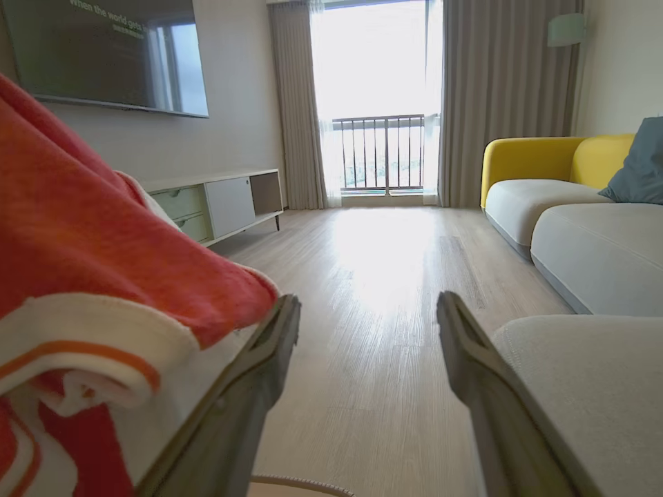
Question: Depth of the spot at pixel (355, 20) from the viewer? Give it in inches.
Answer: 123.4 in

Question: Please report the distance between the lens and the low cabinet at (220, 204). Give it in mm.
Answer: 1905 mm

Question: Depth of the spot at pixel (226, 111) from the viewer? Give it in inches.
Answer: 97.8 in

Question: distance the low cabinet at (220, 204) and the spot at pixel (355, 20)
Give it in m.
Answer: 2.389 m

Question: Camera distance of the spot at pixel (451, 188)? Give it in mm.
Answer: 3150 mm

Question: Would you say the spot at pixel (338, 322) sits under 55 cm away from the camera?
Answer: no

